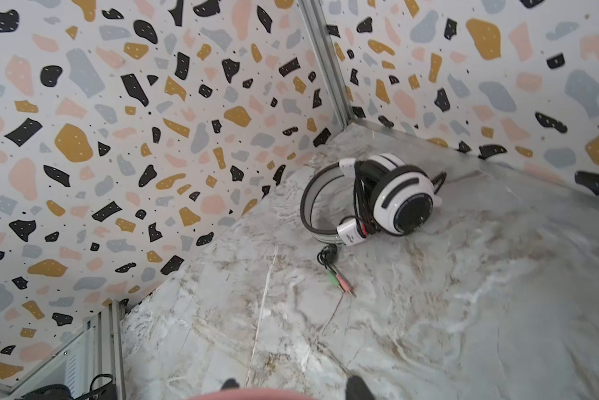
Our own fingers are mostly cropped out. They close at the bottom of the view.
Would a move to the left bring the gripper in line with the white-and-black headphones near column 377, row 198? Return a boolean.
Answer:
False
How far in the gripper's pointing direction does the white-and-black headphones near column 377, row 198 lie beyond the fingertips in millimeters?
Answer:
~350 millimetres
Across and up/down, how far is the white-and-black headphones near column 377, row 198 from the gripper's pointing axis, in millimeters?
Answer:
Right: 129 millimetres and down: 83 millimetres
